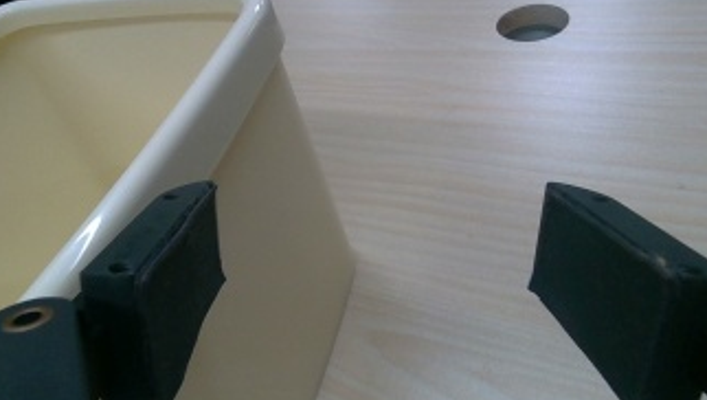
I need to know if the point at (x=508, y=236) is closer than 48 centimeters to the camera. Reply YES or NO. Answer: YES.
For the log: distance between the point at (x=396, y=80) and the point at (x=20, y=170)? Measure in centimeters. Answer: 24.0 centimeters.
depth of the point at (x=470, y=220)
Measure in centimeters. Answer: 25.3 centimeters.
